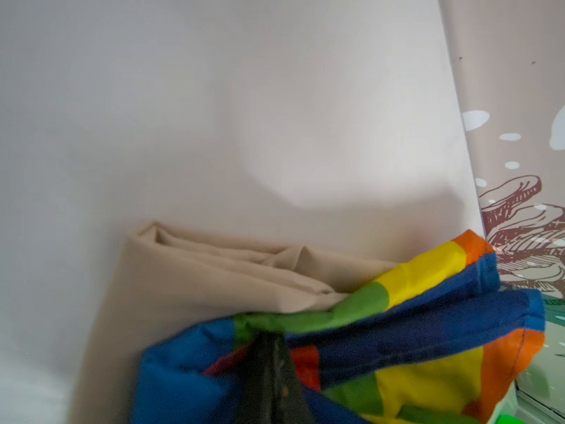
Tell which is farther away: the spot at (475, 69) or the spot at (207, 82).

The spot at (475, 69)

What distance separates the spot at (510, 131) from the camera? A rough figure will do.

198 mm

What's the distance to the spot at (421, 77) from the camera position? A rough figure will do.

128 mm

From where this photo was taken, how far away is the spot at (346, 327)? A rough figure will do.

108 mm

